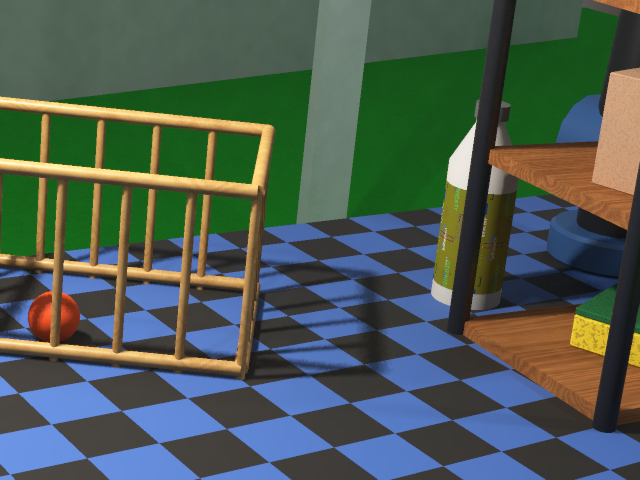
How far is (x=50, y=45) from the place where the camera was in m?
4.335

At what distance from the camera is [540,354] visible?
1.168 metres

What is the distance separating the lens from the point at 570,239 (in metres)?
1.413

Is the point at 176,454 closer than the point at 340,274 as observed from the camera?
Yes

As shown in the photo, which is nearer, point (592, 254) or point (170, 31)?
point (592, 254)

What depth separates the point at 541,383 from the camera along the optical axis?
1.135m

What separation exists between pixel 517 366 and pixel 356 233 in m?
0.338

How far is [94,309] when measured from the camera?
1.191 m

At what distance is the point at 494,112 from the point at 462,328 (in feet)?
0.619

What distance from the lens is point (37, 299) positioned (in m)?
1.105

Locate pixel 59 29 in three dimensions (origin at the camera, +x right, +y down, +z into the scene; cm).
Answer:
(-78.6, -63.5, 434.3)

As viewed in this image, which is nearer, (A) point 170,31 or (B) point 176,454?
(B) point 176,454

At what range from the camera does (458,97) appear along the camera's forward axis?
199.02 inches

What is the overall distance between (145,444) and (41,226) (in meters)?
0.333

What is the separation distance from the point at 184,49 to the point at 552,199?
10.603 feet

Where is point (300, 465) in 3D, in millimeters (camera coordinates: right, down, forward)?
(-13, 151, 966)

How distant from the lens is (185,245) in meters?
1.054
